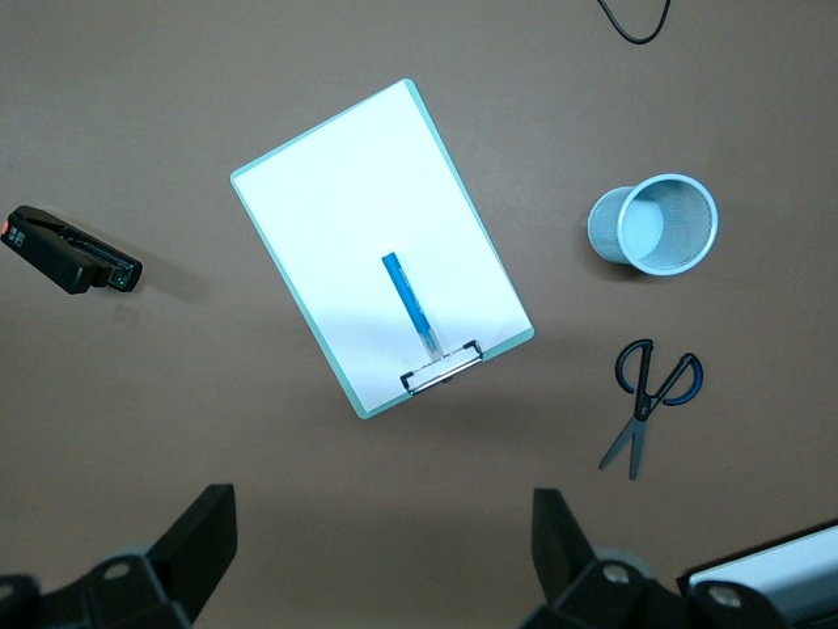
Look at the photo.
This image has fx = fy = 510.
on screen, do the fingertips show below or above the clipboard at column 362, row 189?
below
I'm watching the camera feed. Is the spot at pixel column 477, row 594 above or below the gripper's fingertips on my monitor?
below
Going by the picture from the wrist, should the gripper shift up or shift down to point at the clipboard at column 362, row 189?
up
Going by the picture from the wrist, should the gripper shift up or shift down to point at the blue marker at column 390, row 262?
up
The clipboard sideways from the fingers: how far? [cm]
left: 5.0
